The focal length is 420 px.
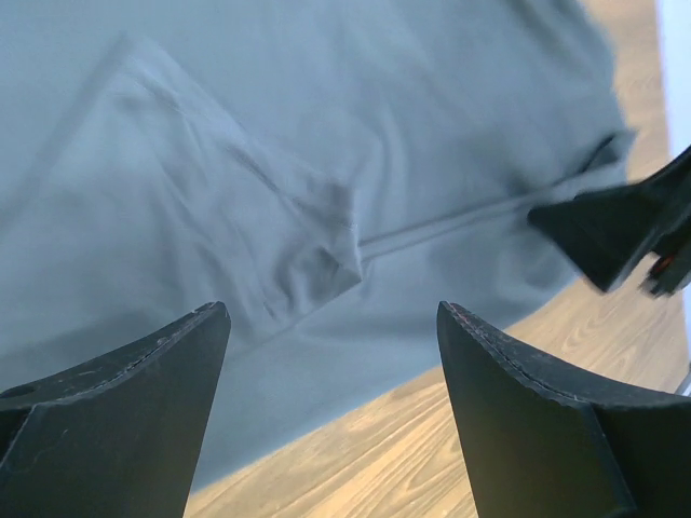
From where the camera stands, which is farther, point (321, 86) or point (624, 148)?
point (624, 148)

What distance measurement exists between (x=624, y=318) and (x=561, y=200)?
191mm

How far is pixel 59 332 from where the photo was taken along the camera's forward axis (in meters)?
0.164

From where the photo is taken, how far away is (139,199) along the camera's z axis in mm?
180

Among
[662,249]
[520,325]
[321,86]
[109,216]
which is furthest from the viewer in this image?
[520,325]

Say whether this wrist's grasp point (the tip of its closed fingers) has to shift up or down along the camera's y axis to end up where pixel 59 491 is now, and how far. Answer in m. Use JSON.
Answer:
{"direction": "down", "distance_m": 0.019}

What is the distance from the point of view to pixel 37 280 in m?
0.160

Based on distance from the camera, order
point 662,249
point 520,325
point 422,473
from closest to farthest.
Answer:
point 662,249, point 422,473, point 520,325

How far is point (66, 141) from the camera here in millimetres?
164

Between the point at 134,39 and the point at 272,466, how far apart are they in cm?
21.2

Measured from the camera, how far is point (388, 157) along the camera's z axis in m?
0.260

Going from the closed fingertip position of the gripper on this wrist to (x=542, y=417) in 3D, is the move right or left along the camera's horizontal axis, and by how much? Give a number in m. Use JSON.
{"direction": "right", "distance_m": 0.038}

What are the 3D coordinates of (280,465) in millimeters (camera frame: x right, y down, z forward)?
(-36, 106, 223)

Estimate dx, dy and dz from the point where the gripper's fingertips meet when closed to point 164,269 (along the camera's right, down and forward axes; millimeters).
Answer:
(-76, -14, 37)

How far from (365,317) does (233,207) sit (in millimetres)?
101

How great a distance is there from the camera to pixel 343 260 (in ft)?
0.797

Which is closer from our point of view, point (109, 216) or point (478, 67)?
point (109, 216)

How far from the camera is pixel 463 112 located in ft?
0.987

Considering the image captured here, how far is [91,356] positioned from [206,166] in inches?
3.75

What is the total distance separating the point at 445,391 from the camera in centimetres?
29.8

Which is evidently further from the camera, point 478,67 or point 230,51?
point 478,67

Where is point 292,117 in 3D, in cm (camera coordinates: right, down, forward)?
(-3.0, -7.8, 22.1)

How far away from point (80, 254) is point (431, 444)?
24.3 centimetres

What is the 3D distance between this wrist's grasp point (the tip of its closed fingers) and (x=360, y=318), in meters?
0.103

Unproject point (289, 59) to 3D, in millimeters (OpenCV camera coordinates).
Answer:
(-31, -107, 220)

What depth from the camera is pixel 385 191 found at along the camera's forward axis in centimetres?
26.0

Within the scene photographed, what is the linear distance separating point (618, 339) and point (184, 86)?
49.0 cm
